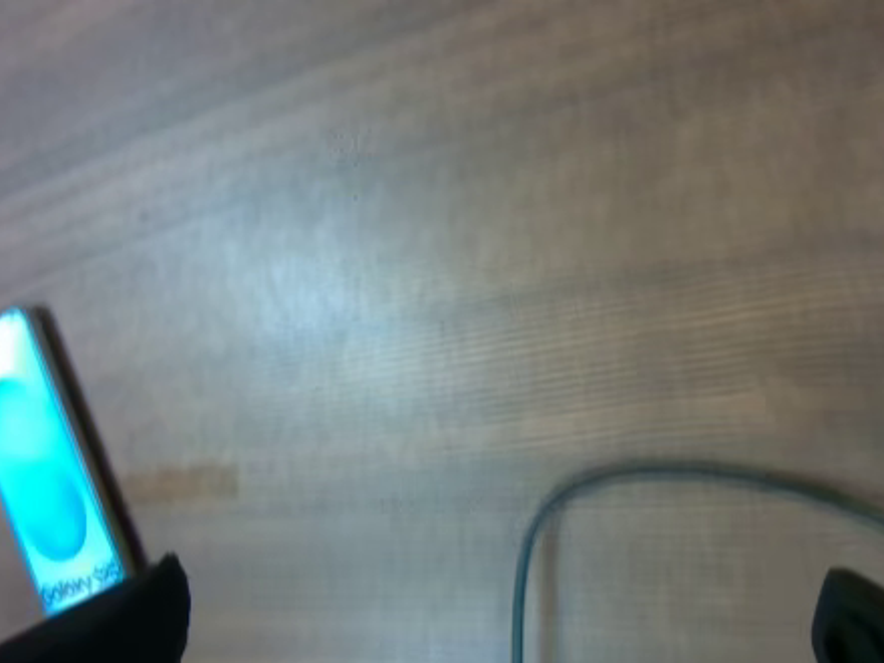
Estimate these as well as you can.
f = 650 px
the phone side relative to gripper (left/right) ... left
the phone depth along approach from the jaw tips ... 0.195 m
